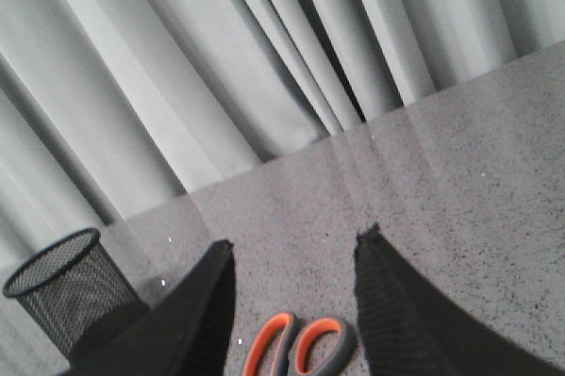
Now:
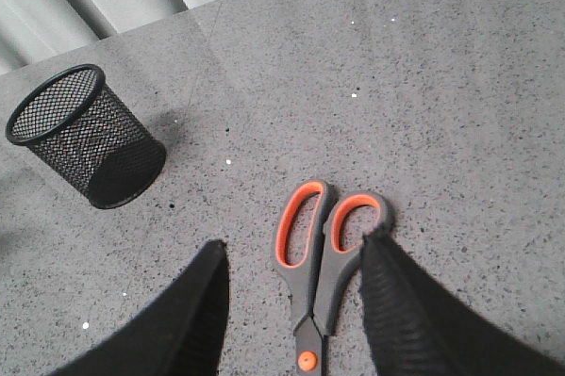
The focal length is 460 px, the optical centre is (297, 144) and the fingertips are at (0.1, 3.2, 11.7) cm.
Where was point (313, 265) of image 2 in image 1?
out of view
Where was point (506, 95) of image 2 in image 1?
[449, 224]
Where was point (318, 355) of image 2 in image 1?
out of view
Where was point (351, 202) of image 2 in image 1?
[316, 327]
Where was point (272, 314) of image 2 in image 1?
out of view
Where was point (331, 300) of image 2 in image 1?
out of view
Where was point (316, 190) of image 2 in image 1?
[284, 323]
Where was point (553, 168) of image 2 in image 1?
[492, 277]
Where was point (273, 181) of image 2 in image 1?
[246, 322]
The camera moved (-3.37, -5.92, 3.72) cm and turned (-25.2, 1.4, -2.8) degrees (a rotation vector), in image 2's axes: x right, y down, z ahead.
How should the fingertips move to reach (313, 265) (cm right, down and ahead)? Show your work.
In image 1: out of view, so can't triangulate
Estimated depth: about 28.3 cm
Right of the camera = (x - centre x) * depth / focal length = (313 - 297) * 28.3 / 460 = 1.0 cm
Down from the camera = (y - centre y) * depth / focal length = (265 - 144) * 28.3 / 460 = 7.4 cm
From the fingertips = (right, down, depth) - fingertips = (1.0, 7.4, 28.3) - (0.1, 3.2, 11.7) = (0.9, 4.2, 16.6) cm
Would closing now pinch that exact spot? no
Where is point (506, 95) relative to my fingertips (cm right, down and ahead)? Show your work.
In image 1: (449, 224)
Lens distortion: small
Corrected for the turn = (449, 224) rotated by (25.2, -1.4, 2.8) degrees = (440, 25)
Shift in y = 25 - 95 = -70 px
Pixels from centre = 25 - 144 = -119 px
Depth = (focal length * move down - pixels from centre * move ahead) / shift = (460 * (-5.92) - (-119) * 3.72) / (-70) = (-2723.2 - (-442.68)) / (-70) = -2280.52 / (-70) = 32.6 cm
Right of the camera = (x - centre x) * depth / focal length = (506 - 297) * 32.6 / 460 = 14.8 cm
Down from the camera = (y - centre y) * depth / focal length = (95 - 144) * 32.6 / 460 = -3.5 cm
From the fingertips = (right, down, depth) - fingertips = (14.8, -3.5, 32.6) - (0.1, 3.2, 11.7) = (14.7, -6.7, 20.9) cm
Would closing now pinch that exact spot? no
